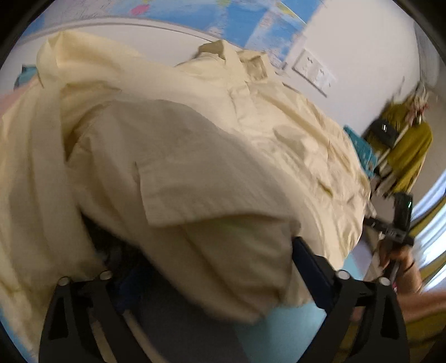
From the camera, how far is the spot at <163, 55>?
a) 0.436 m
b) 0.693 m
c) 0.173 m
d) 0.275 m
d) 0.275 m
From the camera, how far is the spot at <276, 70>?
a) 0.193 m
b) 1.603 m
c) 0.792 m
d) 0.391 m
d) 0.391 m
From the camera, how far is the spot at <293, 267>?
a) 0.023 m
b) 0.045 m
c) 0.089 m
c) 0.089 m
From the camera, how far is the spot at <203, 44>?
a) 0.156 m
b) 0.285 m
b) 0.285 m
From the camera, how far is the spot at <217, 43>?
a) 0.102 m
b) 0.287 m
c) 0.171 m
b) 0.287 m
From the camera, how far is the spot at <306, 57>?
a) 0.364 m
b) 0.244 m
a) 0.364 m
